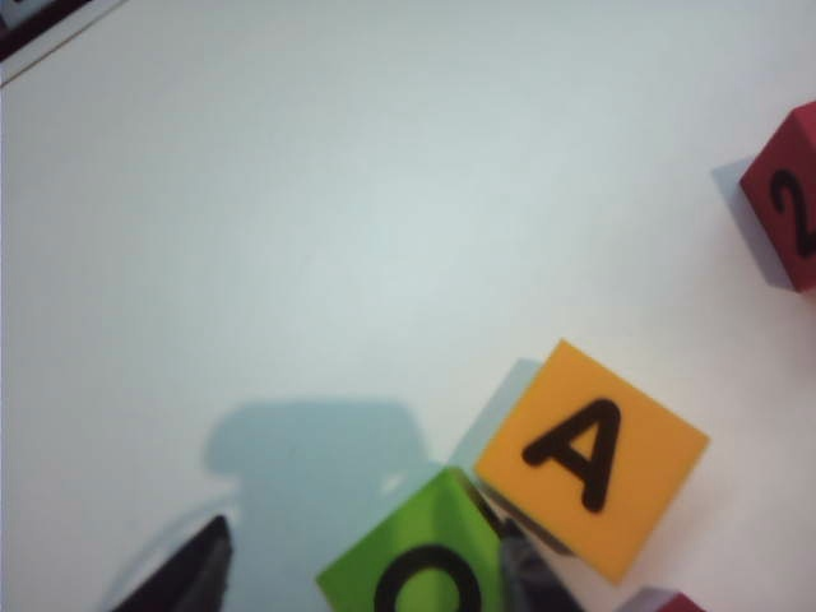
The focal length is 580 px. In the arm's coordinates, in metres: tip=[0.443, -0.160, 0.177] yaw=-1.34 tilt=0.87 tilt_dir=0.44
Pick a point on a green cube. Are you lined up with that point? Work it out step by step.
Green cube: pixel (421, 566)
Where the gripper would land if lowered straight down: (450, 529)
Error right in the picture ≈ -0.009 m
Error up in the picture ≈ -0.010 m
Picture right, in the arm's axes = (cos(yaw), sin(yaw)) = (cos(-1.34), sin(-1.34)) = (0.229, -0.973)
Picture up, in the arm's axes = (-sin(yaw), cos(yaw)) = (0.973, 0.229)
Move = error right × picture right + error up × picture up = -0.009 × (0.229, -0.973) + (-0.010) × (0.973, 0.229) = (-0.012, 0.006) m
New position = tip + move = (0.443, -0.160) + (-0.012, 0.006) = (0.431, -0.154) m
Length of the move = √((-0.012)² + 0.006²) = 0.013 m
Lined up (within 0.02 m)? 0.013 < 0.02, so yes
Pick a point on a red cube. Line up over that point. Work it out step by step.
Red cube: pixel (789, 196)
Where the gripper would land if lowered straight down: (450, 529)
Error right in the picture ≈ 0.117 m
Error up in the picture ≈ 0.111 m
Picture right, in the arm's axes = (cos(yaw), sin(yaw)) = (cos(-1.34), sin(-1.34)) = (0.229, -0.973)
Picture up, in the arm's axes = (-sin(yaw), cos(yaw)) = (0.973, 0.229)
Move = error right × picture right + error up × picture up = 0.117 × (0.229, -0.973) + 0.111 × (0.973, 0.229) = (0.135, -0.088) m
New position = tip + move = (0.443, -0.160) + (0.135, -0.088) = (0.578, -0.248) m
Length of the move = √(0.135² + (-0.088)²) = 0.161 m
Lined up to begin with (within 0.02 m)? 0.161 ≥ 0.02, so no
